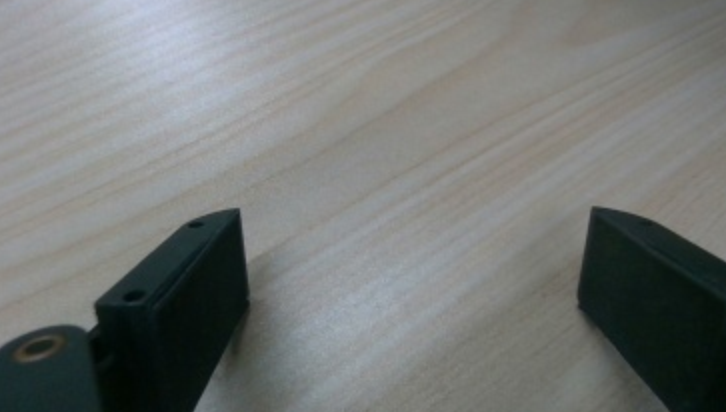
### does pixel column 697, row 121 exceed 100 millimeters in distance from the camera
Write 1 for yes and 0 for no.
1

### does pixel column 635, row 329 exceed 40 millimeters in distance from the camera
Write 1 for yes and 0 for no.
1

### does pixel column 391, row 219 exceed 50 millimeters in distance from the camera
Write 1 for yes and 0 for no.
1

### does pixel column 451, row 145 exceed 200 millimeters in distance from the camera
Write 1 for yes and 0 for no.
0

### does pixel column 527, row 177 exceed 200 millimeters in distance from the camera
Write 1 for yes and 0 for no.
0

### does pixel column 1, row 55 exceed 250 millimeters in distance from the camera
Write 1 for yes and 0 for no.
0

